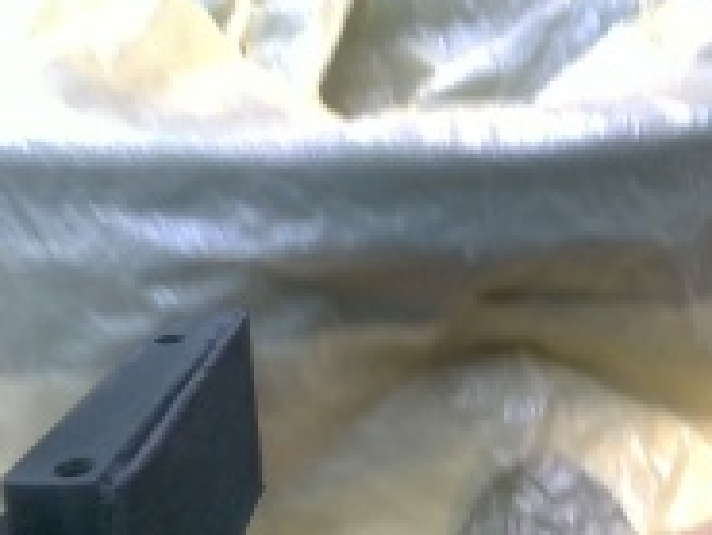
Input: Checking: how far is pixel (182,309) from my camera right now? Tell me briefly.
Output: Maybe 4 inches.
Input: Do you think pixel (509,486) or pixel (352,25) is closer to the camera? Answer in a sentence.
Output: Pixel (509,486) sits closer.
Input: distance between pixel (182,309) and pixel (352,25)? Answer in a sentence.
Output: They're about 9 inches apart.
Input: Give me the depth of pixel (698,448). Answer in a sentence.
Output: Its depth is about 5 inches.
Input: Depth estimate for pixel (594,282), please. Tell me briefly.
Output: 5 inches or so.
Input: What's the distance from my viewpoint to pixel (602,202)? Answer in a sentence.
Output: The camera is 5 inches from pixel (602,202).
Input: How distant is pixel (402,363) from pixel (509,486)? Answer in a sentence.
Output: They're about 1 inch apart.
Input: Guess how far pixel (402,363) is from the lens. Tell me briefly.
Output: Maybe 5 inches.
